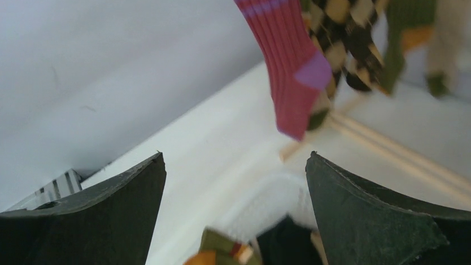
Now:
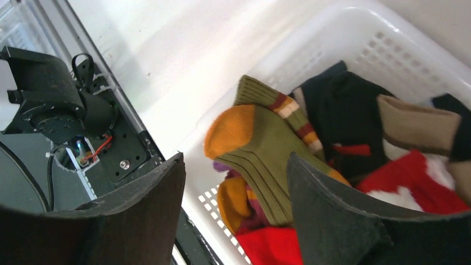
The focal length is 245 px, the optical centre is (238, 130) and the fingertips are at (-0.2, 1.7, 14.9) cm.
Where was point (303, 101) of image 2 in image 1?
[258, 248]
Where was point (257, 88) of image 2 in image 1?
[218, 237]
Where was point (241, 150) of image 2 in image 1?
out of view
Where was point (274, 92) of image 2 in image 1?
[232, 241]
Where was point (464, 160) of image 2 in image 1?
out of view
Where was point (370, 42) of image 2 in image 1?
[299, 196]
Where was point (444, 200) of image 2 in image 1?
out of view
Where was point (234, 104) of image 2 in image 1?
[199, 252]
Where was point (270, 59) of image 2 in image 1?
[226, 214]
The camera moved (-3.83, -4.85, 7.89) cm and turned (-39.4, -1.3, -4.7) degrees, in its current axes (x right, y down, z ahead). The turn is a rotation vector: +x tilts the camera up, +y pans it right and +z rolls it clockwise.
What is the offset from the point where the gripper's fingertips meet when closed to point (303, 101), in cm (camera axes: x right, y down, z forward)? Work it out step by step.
Same point in image 1: (258, 248)
Lens distortion: small
With the camera's turn undone = (258, 248) rotated by (39.4, 1.3, 4.7) degrees = (260, 72)
Shift in x = 260 - 303 = -43 px
Pixels from centre = 260 - 238 = 22 px
Depth = (focal length * move right - pixels from centre * move ahead) / shift = (245 * (-3.83) - 22 * 7.89) / (-43) = (-938.35 - 173.58) / (-43) = -1111.93 / (-43) = 25.9 cm
Right of the camera = (x - centre x) * depth / focal length = (303 - 238) * 25.9 / 245 = 6.9 cm
Down from the camera = (y - centre y) * depth / focal length = (101 - 130) * 25.9 / 245 = -3.1 cm
From the fingertips = (right, down, depth) - fingertips = (6.9, -3.1, 25.9) - (-0.2, 1.7, 14.9) = (7.1, -4.8, 11.0) cm
Is that point where the fingertips would close? no
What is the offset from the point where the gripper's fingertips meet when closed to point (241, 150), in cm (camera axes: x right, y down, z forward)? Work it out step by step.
Same point in image 1: out of view, so can't triangulate
Depth ~ 24.8 cm
Right of the camera = (x - centre x) * depth / focal length = (241 - 238) * 24.8 / 245 = 0.3 cm
Down from the camera = (y - centre y) * depth / focal length = (150 - 130) * 24.8 / 245 = 2.0 cm
From the fingertips = (right, down, depth) - fingertips = (0.3, 2.0, 24.8) - (-0.2, 1.7, 14.9) = (0.5, 0.3, 9.9) cm
Is that point where the fingertips would close? no
